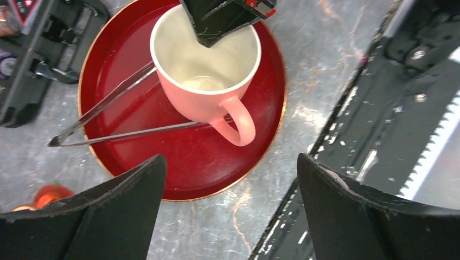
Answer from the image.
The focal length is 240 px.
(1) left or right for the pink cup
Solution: Left.
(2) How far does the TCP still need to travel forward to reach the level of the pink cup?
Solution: Approximately 4.7 in.
